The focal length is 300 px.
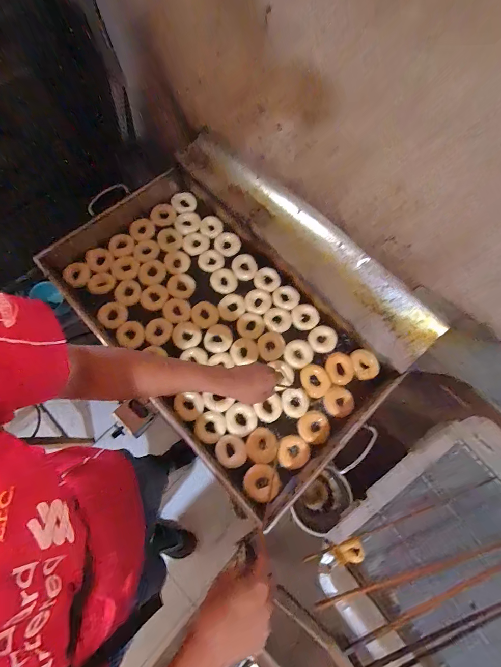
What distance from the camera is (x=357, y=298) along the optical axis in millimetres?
738

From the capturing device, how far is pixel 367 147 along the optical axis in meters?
0.489

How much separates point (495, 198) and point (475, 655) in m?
0.889

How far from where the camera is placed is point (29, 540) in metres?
0.264

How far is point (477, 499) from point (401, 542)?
19.7cm

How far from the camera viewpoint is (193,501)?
51.17 inches

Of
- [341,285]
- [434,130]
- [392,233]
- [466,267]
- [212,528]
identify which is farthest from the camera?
[212,528]

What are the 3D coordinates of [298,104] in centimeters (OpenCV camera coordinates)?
(9.2, -43.7, 56.6)

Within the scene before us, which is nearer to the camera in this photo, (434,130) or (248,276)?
(434,130)

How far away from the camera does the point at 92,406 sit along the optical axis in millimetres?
1286

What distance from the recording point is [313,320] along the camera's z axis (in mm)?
811

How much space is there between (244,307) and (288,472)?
424mm

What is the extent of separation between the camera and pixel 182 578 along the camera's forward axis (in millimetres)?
1141

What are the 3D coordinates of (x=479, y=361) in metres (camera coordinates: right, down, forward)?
(0.553, 0.068, 0.717)

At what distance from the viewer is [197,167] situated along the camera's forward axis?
817 millimetres

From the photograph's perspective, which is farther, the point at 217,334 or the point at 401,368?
the point at 217,334

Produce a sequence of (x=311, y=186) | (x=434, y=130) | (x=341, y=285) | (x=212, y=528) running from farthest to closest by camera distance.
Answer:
1. (x=212, y=528)
2. (x=341, y=285)
3. (x=311, y=186)
4. (x=434, y=130)

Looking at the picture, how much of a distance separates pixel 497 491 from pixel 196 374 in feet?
2.350

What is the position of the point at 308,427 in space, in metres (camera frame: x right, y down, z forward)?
(0.140, 0.227, 0.718)

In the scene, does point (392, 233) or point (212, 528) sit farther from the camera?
point (212, 528)

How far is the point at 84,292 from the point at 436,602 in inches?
41.10

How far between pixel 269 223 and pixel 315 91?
326 millimetres

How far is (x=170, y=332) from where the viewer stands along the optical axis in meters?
0.778
